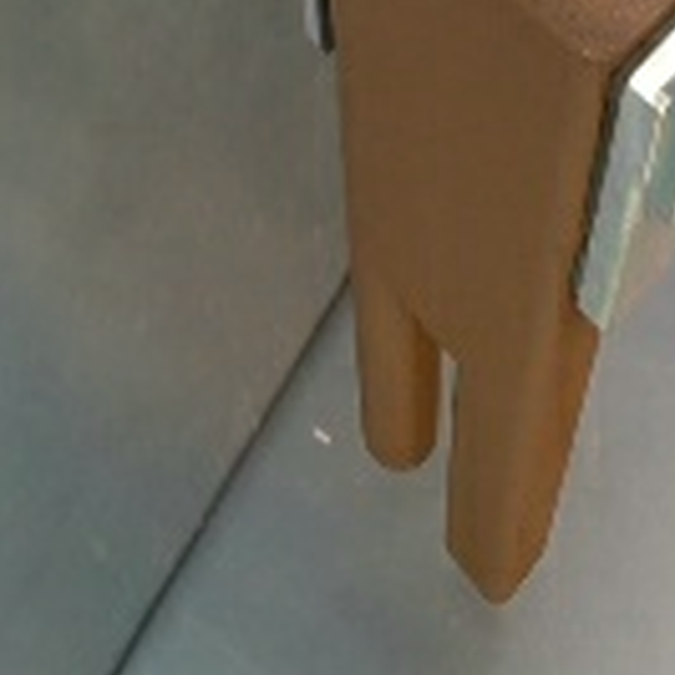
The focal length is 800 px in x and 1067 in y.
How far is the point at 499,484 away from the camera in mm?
184

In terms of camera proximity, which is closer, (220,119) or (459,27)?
(459,27)

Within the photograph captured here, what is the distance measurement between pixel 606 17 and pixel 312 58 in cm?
22.2

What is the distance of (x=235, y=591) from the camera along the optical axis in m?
0.28

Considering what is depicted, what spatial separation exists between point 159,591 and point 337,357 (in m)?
0.09

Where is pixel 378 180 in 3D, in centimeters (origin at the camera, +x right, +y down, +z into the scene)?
(0.9, -2.4, 16.4)

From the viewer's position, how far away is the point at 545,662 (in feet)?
0.86

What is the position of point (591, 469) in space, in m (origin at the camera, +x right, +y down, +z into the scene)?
(0.094, 0.037, 0.288)

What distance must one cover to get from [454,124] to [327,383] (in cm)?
18.3

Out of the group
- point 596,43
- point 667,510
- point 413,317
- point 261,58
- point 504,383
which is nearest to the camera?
point 596,43

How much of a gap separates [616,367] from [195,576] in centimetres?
16.8

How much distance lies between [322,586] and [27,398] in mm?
105

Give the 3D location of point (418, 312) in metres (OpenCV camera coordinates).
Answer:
(0.018, -0.004, 0.177)

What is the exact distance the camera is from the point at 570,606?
0.879 feet

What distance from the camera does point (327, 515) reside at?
0.29 m

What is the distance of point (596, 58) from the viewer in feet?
0.34

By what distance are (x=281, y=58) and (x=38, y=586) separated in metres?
0.16

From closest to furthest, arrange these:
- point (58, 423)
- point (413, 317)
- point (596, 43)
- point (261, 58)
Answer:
1. point (596, 43)
2. point (413, 317)
3. point (58, 423)
4. point (261, 58)

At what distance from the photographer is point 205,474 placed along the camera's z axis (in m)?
0.28

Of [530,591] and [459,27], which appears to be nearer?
[459,27]

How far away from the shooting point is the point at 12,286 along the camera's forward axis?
0.25m

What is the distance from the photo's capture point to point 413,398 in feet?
0.71

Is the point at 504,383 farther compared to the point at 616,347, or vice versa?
the point at 616,347
